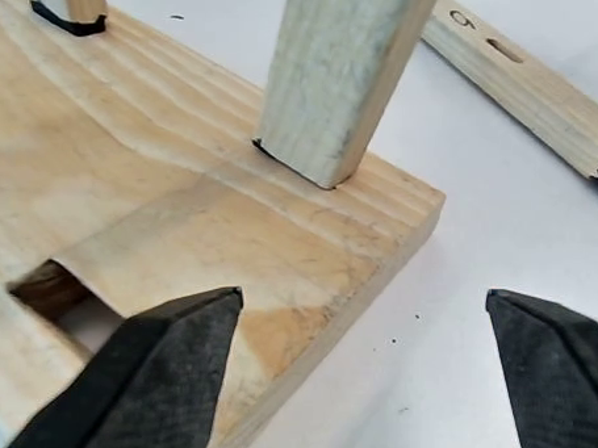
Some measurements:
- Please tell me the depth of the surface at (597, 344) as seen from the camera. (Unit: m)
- It's about 0.057 m away.
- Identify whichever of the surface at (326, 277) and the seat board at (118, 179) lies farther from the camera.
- My answer is the seat board at (118, 179).
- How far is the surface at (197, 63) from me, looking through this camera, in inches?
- Looks like 8.8 in.
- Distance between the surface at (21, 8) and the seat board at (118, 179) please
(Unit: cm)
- 15.4 cm or so.
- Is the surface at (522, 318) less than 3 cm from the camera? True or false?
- false
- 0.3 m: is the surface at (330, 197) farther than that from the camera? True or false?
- false
